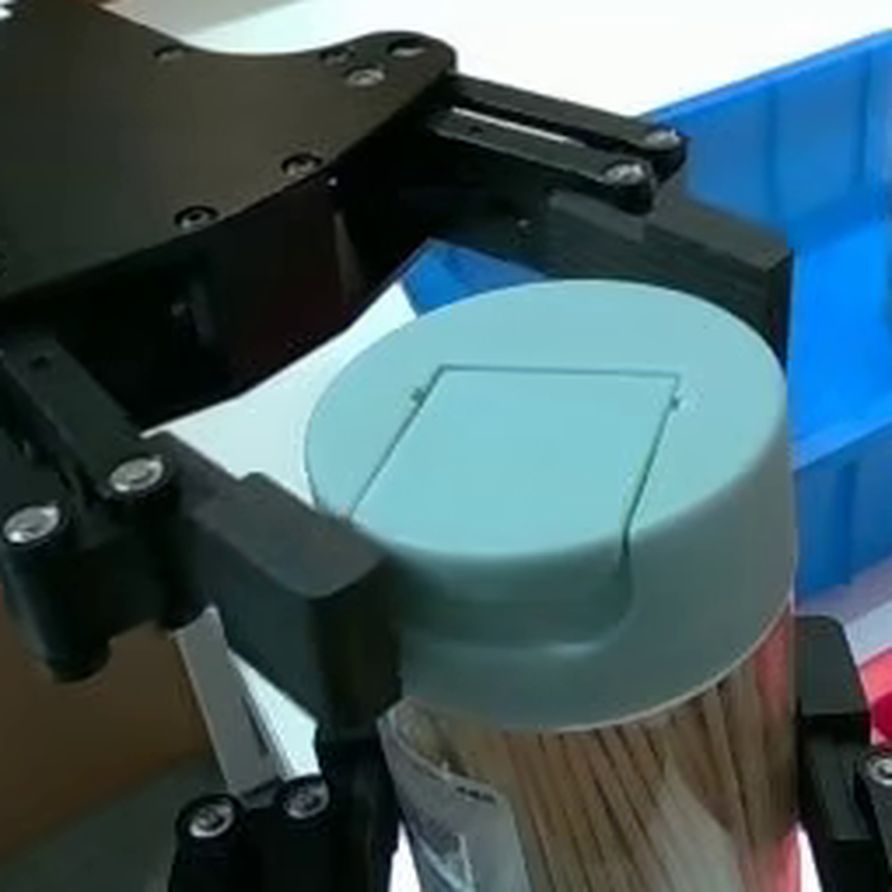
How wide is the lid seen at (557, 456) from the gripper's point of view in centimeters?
4
